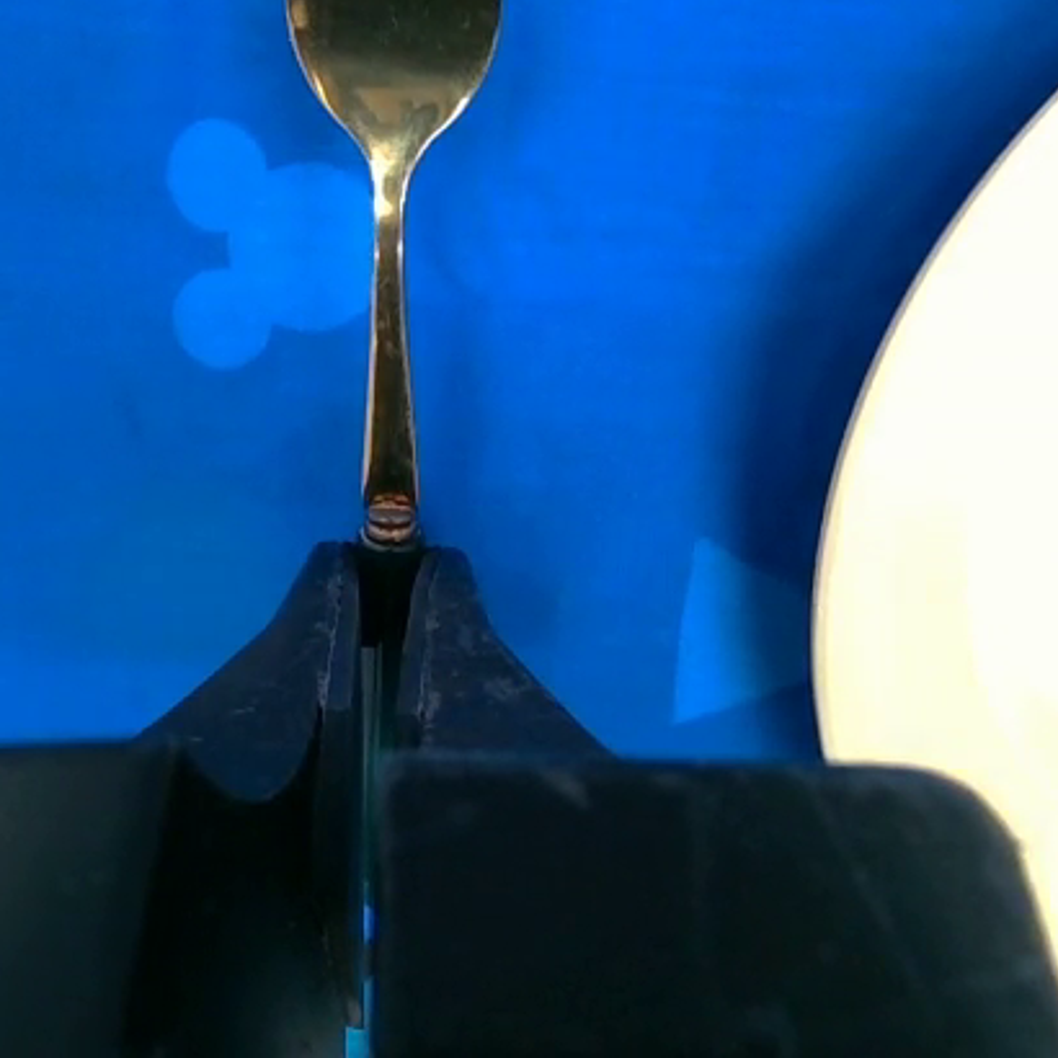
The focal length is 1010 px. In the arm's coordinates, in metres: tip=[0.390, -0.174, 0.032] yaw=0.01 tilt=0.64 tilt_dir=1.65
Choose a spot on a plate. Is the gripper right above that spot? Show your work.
Plate: pixel (1036, 581)
Where the gripper would land: (398, 563)
Error right in the image ≈ 0.097 m
Error up in the image ≈ -0.005 m
Image right, in the arm's axes = (cos(yaw), sin(yaw)) = (cos(0.01), sin(0.01)) = (1.000, 0.010)
Image up, in the arm's axes = (-sin(yaw), cos(yaw)) = (-0.010, 1.000)
Move = error right × image right + error up × image up = 0.097 × (1.000, 0.010) + (-0.005) × (-0.010, 1.000) = (0.097, -0.004) m
Target = tip + move = (0.390, -0.174) + (0.097, -0.004) = (0.487, -0.178) m
Distance to move = √(0.097² + (-0.004)²) = 0.097 m
Lined up (within 0.02 m)? 0.097 ≥ 0.02, so no
